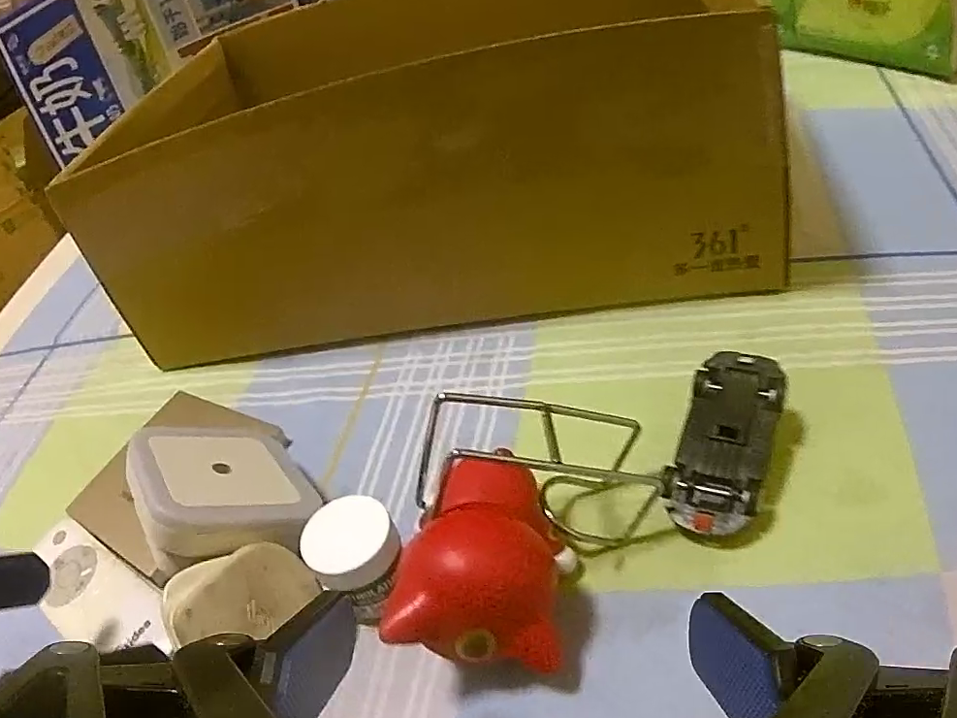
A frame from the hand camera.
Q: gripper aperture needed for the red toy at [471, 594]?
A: Approx. 4.3 cm
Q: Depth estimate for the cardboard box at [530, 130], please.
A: Approx. 25.5 cm
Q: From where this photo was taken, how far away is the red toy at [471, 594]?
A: Approx. 18.9 cm
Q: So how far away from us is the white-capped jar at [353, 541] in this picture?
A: Approx. 21.8 cm
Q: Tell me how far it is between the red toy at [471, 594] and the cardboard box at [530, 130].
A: Approx. 17.0 cm
